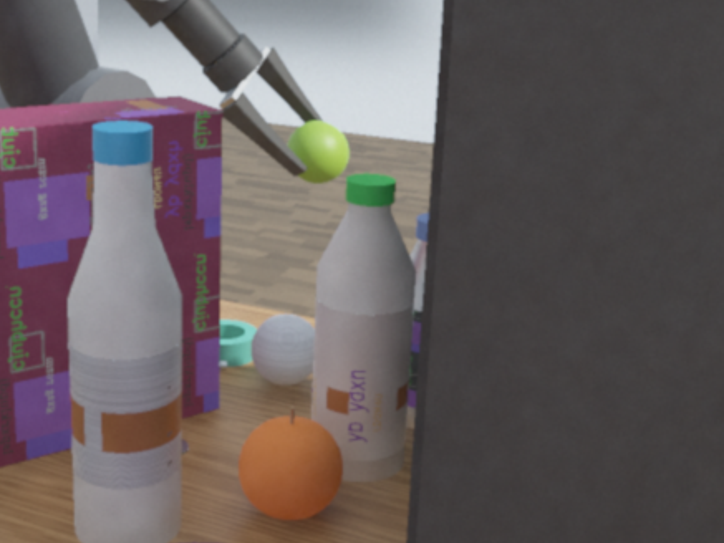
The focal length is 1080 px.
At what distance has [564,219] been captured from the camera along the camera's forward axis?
0.289 metres

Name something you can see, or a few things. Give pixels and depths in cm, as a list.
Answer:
- ball [284,350]: 77.5 cm
- box [42,244]: 64.1 cm
- bottle [125,358]: 55.2 cm

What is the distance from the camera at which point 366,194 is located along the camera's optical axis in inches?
24.91

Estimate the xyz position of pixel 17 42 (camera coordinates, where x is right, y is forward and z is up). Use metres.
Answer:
(-0.237, 0.724, 0.157)

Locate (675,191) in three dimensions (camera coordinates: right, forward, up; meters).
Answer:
(0.081, 0.281, 0.021)

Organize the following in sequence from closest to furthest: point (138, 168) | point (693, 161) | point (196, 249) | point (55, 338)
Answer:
point (693, 161) → point (138, 168) → point (55, 338) → point (196, 249)

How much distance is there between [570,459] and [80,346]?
32.2 centimetres

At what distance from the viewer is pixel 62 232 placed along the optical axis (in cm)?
64.6

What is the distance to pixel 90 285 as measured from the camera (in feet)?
1.798

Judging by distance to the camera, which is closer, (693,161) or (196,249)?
(693,161)

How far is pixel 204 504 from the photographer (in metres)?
0.642

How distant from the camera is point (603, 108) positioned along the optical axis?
27.8 cm

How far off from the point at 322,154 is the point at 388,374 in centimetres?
44.7

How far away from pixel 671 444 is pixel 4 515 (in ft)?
1.440

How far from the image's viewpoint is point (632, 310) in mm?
293

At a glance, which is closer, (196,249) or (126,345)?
(126,345)

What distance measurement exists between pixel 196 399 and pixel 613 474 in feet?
1.557

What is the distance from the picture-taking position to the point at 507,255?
0.295m
